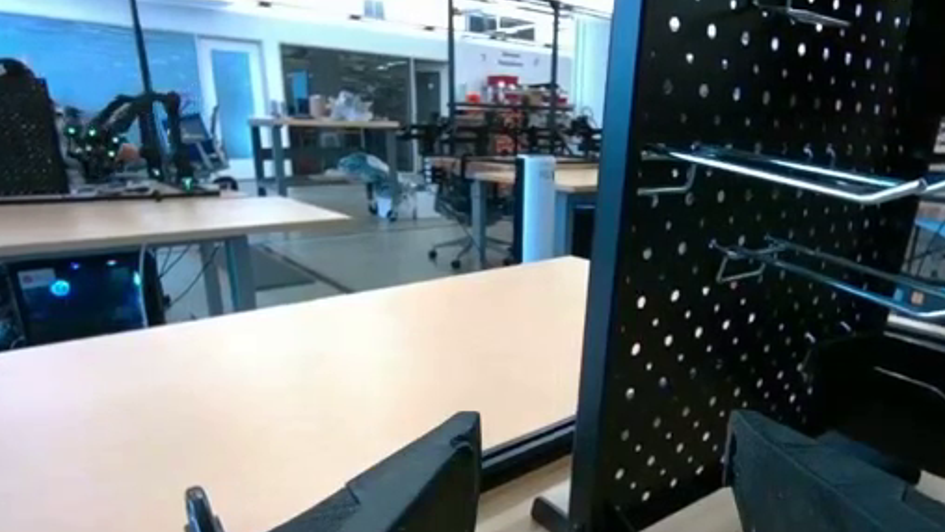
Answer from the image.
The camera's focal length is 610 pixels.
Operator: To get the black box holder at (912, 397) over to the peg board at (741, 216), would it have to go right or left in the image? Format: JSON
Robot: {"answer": "left"}
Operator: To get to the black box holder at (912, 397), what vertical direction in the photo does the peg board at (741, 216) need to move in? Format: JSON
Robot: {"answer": "down"}
